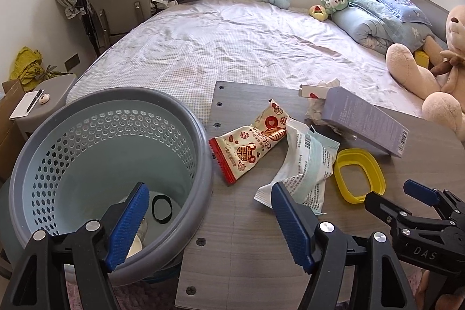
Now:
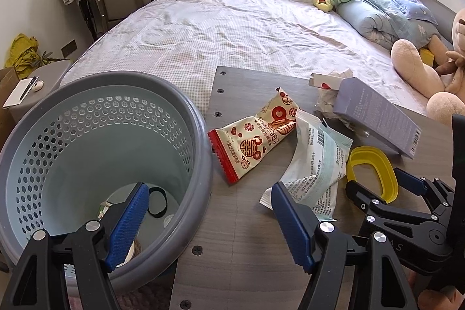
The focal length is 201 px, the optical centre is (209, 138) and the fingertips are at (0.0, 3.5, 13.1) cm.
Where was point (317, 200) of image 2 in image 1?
[306, 196]
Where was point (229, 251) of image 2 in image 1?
[229, 242]
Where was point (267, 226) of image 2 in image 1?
[263, 220]
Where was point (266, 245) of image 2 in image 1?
[263, 236]
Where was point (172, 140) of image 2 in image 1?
[177, 149]
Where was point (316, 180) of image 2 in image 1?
[302, 178]
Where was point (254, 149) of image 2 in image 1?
[249, 154]
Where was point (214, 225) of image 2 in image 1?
[215, 219]
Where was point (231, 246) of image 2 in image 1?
[231, 238]
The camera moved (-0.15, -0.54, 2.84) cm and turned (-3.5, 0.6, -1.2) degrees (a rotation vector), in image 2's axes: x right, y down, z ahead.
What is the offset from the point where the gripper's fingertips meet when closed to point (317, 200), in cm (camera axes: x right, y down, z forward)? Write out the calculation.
Match in image 1: (306, 196)
Lens distortion: too large to triangulate
Depth ≈ 14.5 cm
Right of the camera ≈ 9.0 cm
Down from the camera ≈ 5.2 cm
From the fingertips = (right, down, depth) − fingertips = (9.0, 5.2, 14.5) − (0.0, 3.5, 13.1) = (9.0, 1.7, 1.4) cm
Would closing now pinch that exact spot? no
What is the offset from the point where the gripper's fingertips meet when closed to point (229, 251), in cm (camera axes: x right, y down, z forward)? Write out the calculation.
Match in image 1: (229, 242)
Lens distortion: too large to triangulate
Depth ≈ 13.9 cm
Right of the camera ≈ 1.5 cm
Down from the camera ≈ 8.9 cm
From the fingertips = (right, down, depth) − fingertips = (1.5, 8.9, 13.9) − (0.0, 3.5, 13.1) = (1.5, 5.4, 0.8) cm
Would closing now pinch that exact spot? no
